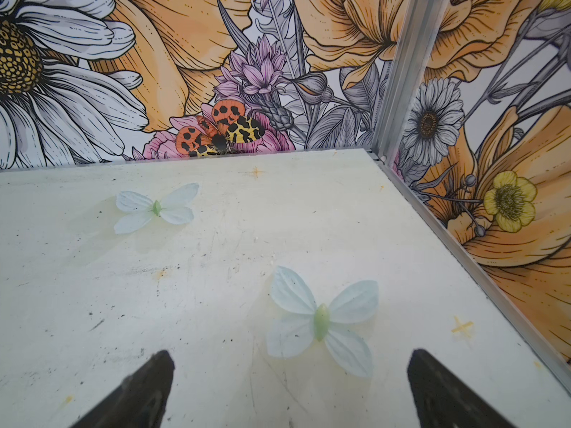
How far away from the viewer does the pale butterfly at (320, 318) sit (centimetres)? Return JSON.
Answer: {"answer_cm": 20.8}
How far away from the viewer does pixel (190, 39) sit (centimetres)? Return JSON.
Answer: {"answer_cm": 34.2}
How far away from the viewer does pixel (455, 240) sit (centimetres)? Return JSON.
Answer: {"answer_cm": 34.4}
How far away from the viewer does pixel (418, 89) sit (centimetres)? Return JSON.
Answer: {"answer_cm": 39.5}
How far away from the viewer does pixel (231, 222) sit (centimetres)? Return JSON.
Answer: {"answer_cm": 29.6}
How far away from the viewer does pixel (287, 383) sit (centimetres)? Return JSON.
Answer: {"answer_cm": 17.1}
